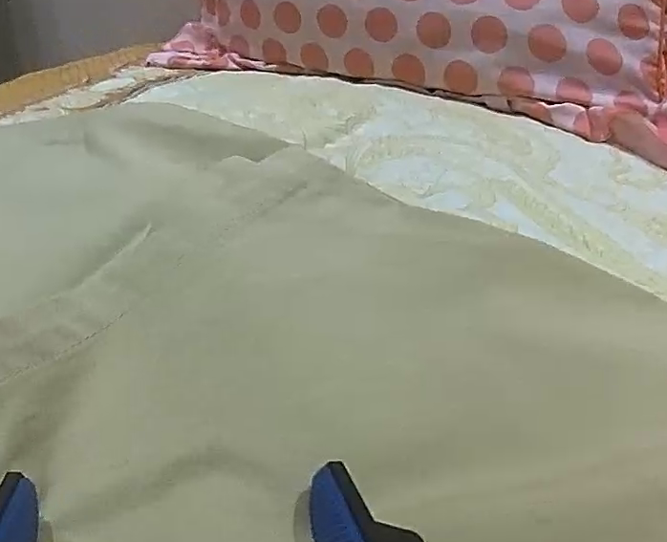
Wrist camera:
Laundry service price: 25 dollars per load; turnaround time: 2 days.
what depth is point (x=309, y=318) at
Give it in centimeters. 17.1
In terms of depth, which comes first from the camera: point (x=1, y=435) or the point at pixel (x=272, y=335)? point (x=1, y=435)
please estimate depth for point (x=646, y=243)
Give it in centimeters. 24.2
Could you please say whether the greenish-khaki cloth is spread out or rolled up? Spread out, with some creases.
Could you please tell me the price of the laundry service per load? 25 dollars
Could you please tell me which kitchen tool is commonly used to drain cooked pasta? A colander
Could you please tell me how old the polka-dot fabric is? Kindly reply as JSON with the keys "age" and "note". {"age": null, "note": "The age of the fabric can't be told from the photo."}
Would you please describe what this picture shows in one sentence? A greenish-khaki cloth lies spread over a pale patterned surface, with a pink polka-dot fabric item behind it and blue and black gripper tips at the bottom edge.
